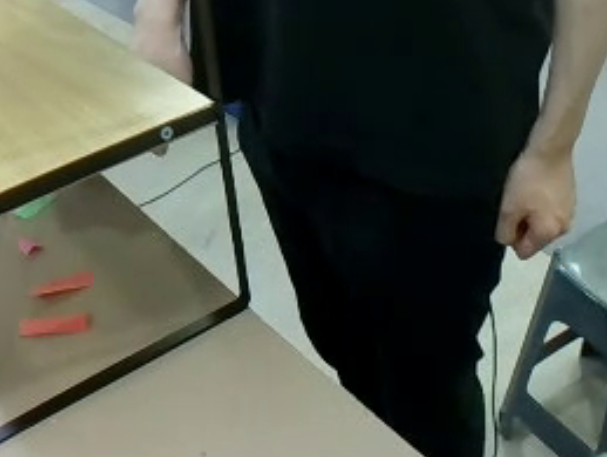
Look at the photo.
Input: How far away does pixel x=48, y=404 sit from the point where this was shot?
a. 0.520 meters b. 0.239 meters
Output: a.
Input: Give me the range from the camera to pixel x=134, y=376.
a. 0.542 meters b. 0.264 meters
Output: a.
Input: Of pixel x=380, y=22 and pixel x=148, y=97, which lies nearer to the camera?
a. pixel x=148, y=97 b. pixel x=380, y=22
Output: a.
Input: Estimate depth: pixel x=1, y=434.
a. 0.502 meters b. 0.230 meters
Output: a.
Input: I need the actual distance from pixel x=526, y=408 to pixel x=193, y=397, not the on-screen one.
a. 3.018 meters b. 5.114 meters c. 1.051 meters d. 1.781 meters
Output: c.
